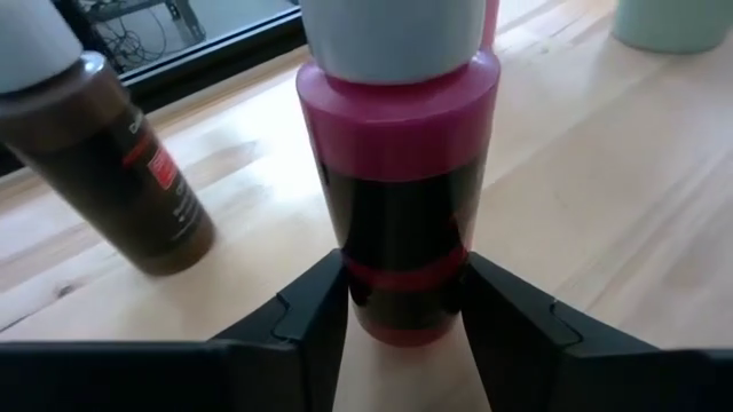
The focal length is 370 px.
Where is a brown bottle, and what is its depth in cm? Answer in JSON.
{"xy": [115, 172], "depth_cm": 11.7}
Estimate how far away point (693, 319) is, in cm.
11.7
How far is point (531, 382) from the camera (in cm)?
6.5
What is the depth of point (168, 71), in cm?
23.8
